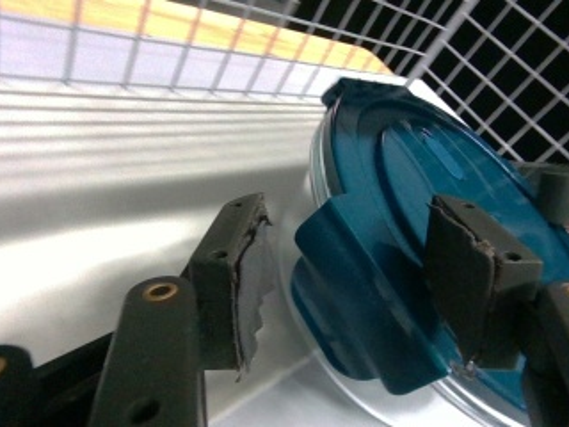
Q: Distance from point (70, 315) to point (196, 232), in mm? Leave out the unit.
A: 56
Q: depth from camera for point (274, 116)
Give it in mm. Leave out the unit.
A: 248
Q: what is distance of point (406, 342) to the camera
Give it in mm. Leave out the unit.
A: 77
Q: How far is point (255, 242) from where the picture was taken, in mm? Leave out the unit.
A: 87
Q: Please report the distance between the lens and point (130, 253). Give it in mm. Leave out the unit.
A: 142
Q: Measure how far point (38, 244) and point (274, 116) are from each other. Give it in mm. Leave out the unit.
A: 157
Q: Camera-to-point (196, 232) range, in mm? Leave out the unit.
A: 162
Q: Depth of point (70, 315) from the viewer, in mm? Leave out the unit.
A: 121
